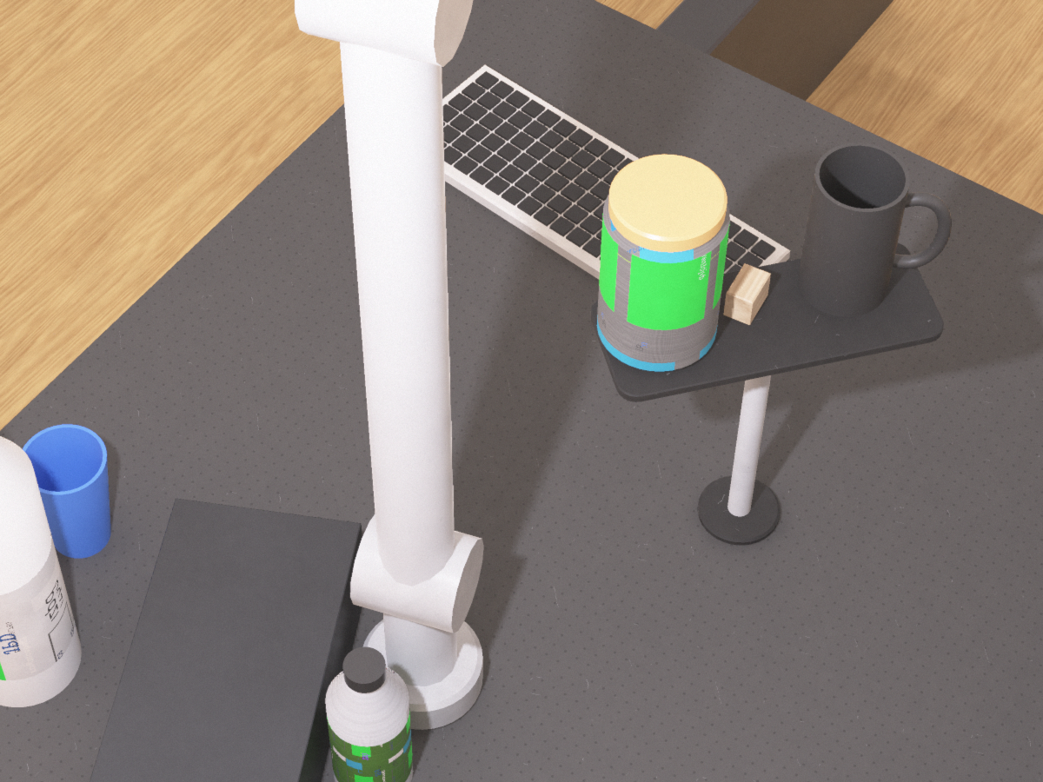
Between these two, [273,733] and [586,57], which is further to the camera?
[586,57]

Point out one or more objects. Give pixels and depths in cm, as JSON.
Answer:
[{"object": "block", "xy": [747, 294], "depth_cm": 166.2}, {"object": "jar", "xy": [662, 262], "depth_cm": 155.0}]

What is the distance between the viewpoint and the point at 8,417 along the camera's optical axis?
283.7 cm

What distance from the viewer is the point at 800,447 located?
1.923 meters

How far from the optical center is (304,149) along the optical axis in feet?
6.982

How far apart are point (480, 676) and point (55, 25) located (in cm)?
179.3

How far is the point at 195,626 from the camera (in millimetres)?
1701

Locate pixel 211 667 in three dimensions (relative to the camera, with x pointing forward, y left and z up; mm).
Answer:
(1679, 226, -202)

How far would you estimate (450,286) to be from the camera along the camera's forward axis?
2.028m

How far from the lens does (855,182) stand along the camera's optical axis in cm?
166.3

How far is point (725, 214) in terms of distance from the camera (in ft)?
5.131

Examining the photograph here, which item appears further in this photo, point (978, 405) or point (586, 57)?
point (586, 57)

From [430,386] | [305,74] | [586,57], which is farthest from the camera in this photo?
[305,74]

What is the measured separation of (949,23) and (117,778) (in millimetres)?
2047

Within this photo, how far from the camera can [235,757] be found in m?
1.635

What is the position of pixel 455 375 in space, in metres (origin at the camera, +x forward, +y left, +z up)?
(1.966, 0.056, 0.013)

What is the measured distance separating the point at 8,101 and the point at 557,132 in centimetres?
129.3

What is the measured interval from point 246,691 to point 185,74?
66.76 inches
